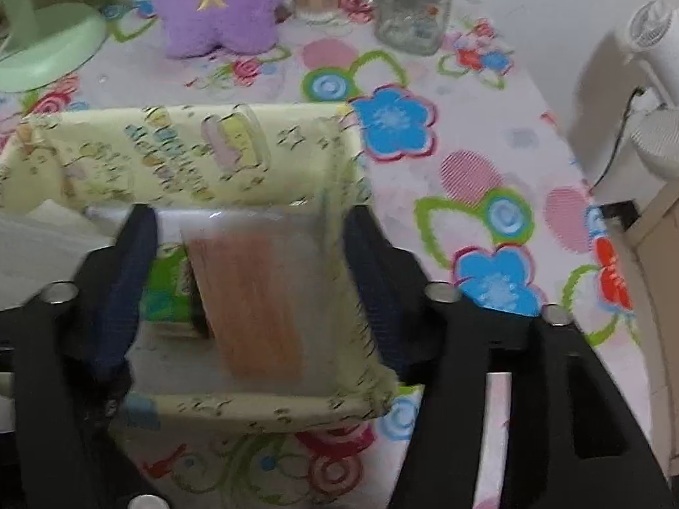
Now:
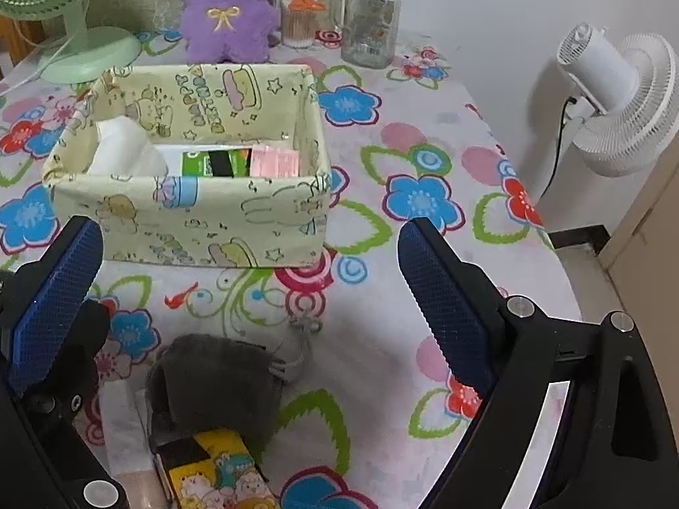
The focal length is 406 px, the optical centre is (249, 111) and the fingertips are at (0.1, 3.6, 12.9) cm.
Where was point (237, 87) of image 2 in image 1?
[229, 142]
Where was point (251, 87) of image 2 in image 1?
[251, 140]
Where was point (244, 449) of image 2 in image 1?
out of view
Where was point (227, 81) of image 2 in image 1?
[211, 134]
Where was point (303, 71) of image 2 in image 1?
[339, 117]
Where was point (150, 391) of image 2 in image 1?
out of view
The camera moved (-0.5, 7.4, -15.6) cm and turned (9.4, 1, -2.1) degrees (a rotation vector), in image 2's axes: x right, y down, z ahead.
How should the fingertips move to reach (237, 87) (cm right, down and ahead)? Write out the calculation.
Same point in image 1: (229, 142)
Lens distortion: small
Without the rotation = (229, 142) rotated by (-9.4, -1, 2.1) degrees = (219, 210)
Disparity in y = 210 − 87 = 123 px
Pixels from centre = 210 − 111 = 99 px
Depth = (focal length × move down − pixels from centre × move ahead) / disparity = (406 × 7.4 − 99 × (-15.6)) / 123 = (3004.4 − (-1544.4)) / 123 = 4548.8 / 123 = 37.0 cm
Right of the camera = (x − centre x) × depth / focal length = (237 − 249) × 37.0 / 406 = -1.1 cm
Down from the camera = (y − centre y) × depth / focal length = (87 − 111) × 37.0 / 406 = -2.2 cm
From the fingertips = (right, down, depth) − fingertips = (-1.1, -2.2, 37.0) − (0.1, 3.6, 12.9) = (-1.2, -5.8, 24.1) cm
Between the fingers? no
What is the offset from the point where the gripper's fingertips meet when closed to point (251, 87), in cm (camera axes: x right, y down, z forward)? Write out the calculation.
Same point in image 1: (251, 140)
Lens distortion: small
Without the rotation = (251, 140) rotated by (-9.4, -1, 2.1) degrees = (242, 208)
Disparity in y = 208 − 87 = 121 px
Pixels from centre = 208 − 111 = 97 px
Depth = (focal length × move down − pixels from centre × move ahead) / disparity = (406 × 7.4 − 97 × (-15.6)) / 121 = (3004.4 − (-1513.2)) / 121 = 4517.6 / 121 = 37.3 cm
Right of the camera = (x − centre x) × depth / focal length = (251 − 249) × 37.3 / 406 = 0.2 cm
Down from the camera = (y − centre y) × depth / focal length = (87 − 111) × 37.3 / 406 = -2.2 cm
From the fingertips = (right, down, depth) − fingertips = (0.2, -2.2, 37.3) − (0.1, 3.6, 12.9) = (0.1, -5.8, 24.4) cm
Between the fingers? no
